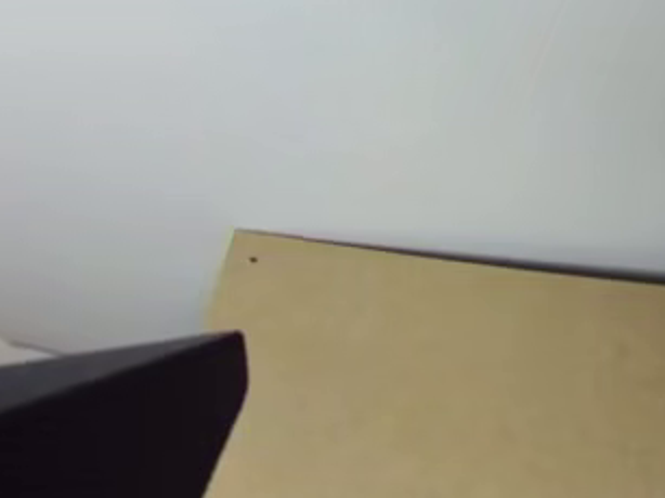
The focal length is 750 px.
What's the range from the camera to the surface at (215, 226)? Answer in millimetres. Roughly 622 millimetres.
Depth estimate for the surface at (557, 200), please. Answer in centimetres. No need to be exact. That's 52 centimetres.
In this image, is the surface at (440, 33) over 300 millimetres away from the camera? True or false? True.
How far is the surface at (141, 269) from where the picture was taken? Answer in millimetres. Maybe 706 millimetres.
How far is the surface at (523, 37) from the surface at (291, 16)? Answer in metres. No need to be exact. Estimated: 0.14 metres.
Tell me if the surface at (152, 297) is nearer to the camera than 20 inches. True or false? False.
